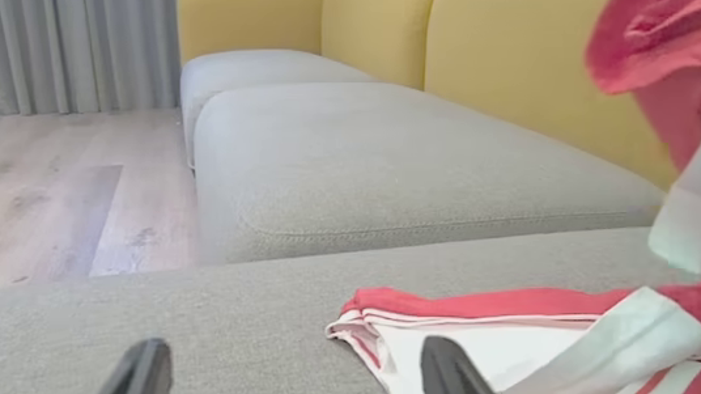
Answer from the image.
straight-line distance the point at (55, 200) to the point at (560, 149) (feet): 5
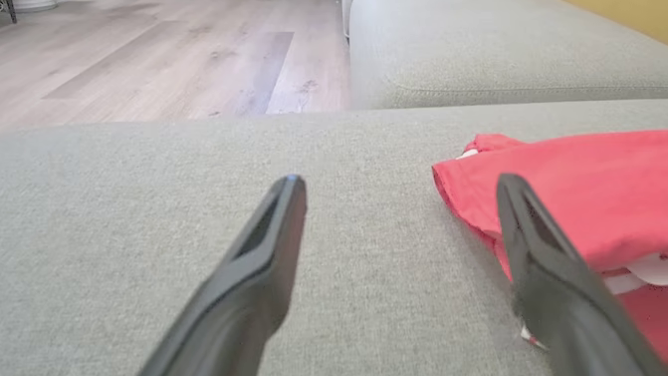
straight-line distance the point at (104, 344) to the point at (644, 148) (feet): 1
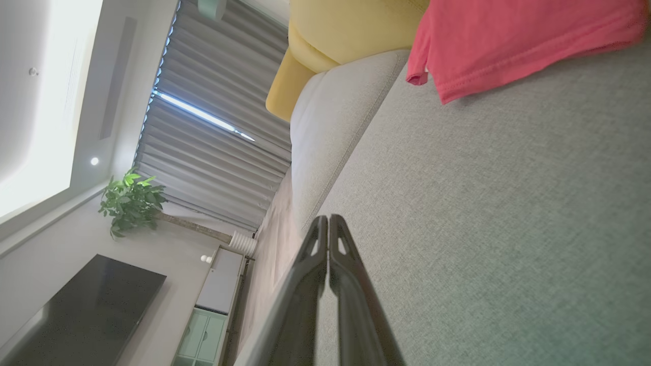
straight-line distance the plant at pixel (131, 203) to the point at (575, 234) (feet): 12
